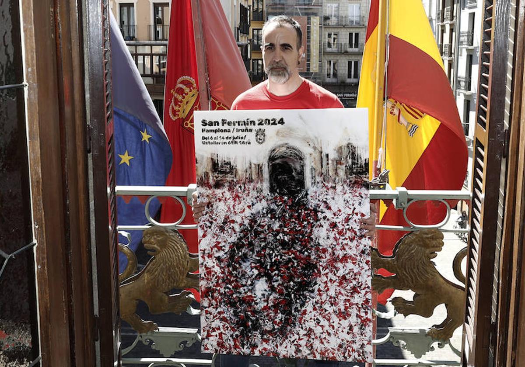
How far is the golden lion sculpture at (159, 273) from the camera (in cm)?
235.0
